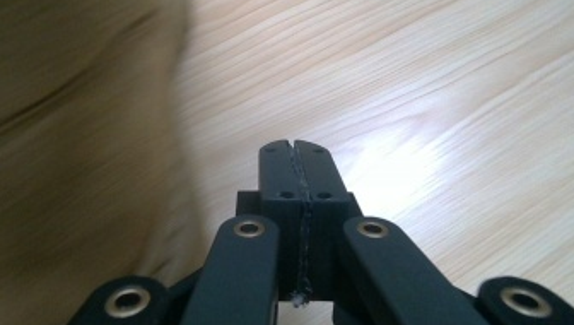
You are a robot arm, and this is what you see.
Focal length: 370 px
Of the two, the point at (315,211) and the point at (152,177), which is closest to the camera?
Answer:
point at (315,211)
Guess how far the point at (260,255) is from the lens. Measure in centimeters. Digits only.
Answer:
7.0
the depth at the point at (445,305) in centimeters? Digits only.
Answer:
5.8
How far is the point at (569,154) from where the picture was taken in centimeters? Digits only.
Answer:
17.7
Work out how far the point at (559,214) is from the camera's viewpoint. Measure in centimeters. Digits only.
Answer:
16.0
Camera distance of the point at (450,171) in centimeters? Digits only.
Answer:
17.0
